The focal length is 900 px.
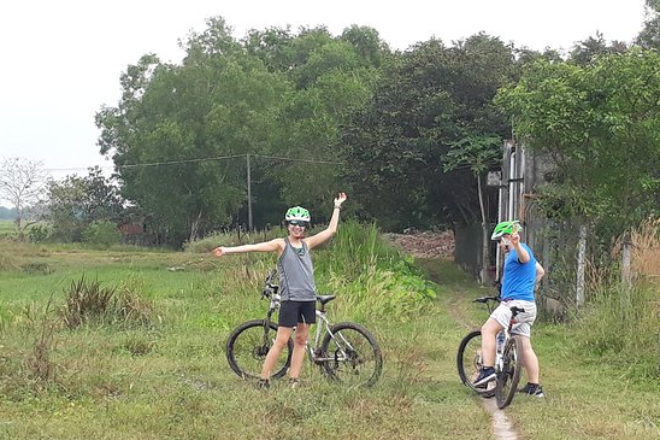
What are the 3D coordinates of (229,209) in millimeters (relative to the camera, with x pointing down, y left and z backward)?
(-572, 5298, -47598)

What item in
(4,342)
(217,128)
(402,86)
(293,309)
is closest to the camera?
(293,309)

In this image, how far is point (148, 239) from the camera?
177 feet

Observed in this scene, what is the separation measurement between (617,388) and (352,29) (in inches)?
1892

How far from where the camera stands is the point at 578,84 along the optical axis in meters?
13.4

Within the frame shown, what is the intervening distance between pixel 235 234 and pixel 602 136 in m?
29.2

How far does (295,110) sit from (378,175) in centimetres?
1608

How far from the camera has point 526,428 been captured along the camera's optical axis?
6797 millimetres

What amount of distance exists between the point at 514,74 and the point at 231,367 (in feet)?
53.6

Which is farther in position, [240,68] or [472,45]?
[240,68]

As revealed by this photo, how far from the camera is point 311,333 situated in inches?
427

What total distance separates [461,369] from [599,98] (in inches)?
236

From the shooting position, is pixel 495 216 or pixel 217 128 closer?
pixel 495 216

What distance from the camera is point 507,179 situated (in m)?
18.9

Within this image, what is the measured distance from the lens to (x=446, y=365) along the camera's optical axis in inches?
399

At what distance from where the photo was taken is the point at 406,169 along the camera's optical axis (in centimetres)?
2331

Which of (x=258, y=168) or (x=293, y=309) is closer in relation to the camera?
(x=293, y=309)

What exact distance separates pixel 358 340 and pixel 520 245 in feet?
6.09

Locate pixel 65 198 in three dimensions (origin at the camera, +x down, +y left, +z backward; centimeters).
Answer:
(-132, 1614, -5544)

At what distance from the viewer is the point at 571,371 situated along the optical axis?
31.1ft

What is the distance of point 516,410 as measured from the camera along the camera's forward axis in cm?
753

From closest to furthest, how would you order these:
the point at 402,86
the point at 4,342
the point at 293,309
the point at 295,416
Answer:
the point at 295,416, the point at 293,309, the point at 4,342, the point at 402,86

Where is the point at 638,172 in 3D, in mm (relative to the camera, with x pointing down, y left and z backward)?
(-667, -4382, -12627)
